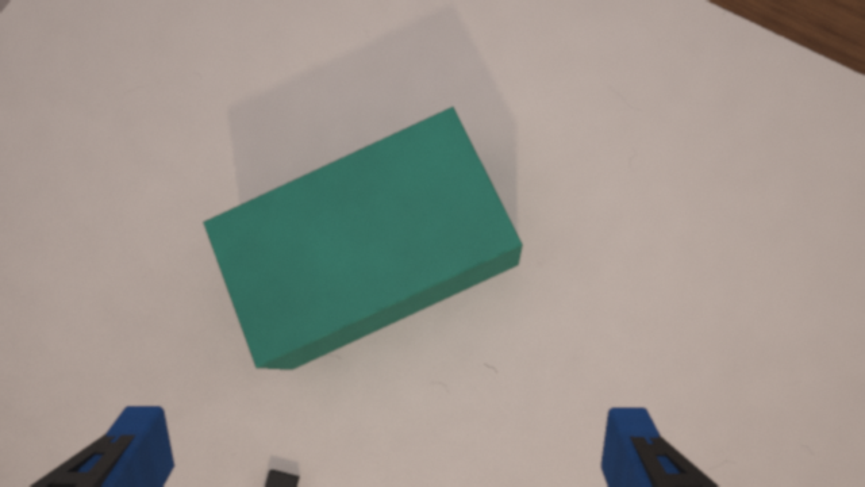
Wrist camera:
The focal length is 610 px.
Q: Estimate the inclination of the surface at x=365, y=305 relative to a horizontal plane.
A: 0 deg
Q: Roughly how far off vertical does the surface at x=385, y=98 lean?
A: 90 deg
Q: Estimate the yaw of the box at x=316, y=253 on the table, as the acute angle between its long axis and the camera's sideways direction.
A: 24 deg
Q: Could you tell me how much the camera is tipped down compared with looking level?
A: 76 deg
